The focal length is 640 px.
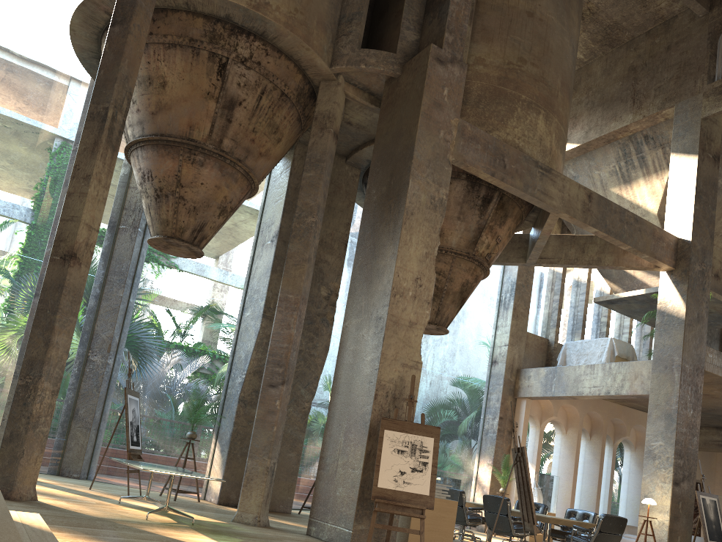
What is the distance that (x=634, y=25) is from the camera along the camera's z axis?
15232mm

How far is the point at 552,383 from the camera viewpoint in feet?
48.3

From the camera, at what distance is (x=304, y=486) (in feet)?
134

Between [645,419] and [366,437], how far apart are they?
1315cm

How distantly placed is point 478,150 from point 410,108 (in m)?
1.83

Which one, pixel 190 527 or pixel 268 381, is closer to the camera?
pixel 190 527

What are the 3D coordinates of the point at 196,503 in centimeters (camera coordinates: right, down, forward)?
(-258, 361, 967)

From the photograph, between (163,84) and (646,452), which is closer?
(163,84)

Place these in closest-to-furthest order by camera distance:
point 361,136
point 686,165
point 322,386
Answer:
point 361,136 → point 686,165 → point 322,386

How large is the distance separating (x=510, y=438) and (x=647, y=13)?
9.91m

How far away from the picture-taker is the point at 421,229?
828cm

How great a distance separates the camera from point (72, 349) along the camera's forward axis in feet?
131

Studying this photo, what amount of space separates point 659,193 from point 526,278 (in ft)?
11.6

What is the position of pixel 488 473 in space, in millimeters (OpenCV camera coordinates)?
(3059, 4820, 14922)

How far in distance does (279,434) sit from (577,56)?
12.6 m

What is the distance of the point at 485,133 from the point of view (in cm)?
1040

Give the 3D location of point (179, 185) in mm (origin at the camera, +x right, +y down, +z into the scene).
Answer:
(-2525, -1165, 9239)

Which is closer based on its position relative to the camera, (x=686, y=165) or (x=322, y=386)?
(x=686, y=165)

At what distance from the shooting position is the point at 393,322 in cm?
780

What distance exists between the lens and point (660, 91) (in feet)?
47.3

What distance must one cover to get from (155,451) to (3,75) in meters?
26.2

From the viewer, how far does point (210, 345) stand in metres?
48.9

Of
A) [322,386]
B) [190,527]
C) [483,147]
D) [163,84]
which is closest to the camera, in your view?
[190,527]
